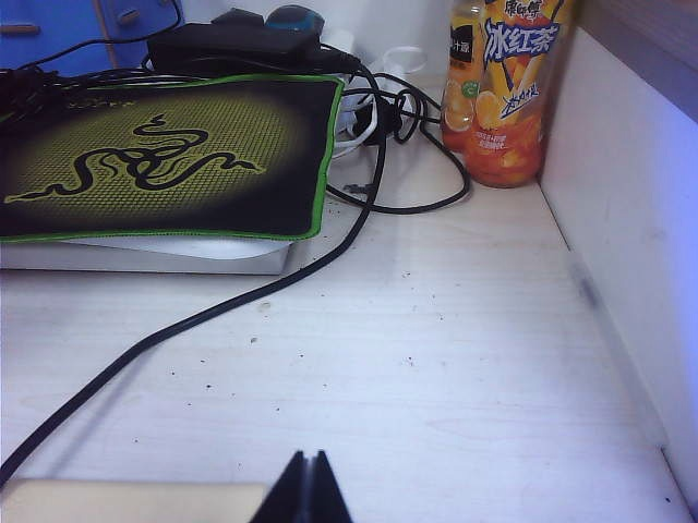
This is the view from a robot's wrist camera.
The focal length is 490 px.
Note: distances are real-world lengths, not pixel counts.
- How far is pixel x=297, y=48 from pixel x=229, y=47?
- 63 millimeters or so.
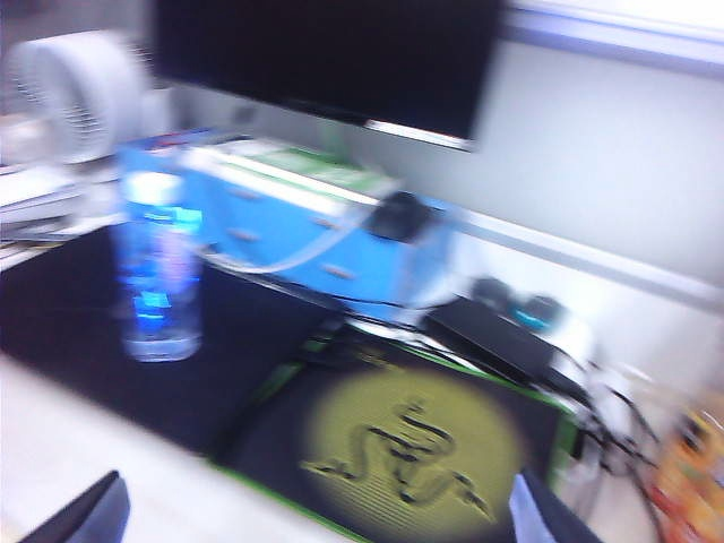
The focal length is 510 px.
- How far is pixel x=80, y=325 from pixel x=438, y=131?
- 464 millimeters or so.
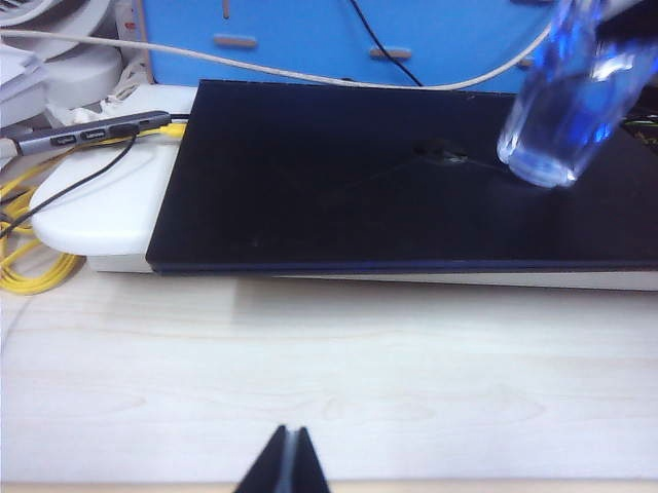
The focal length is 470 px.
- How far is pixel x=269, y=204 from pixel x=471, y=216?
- 119 millimeters or so.
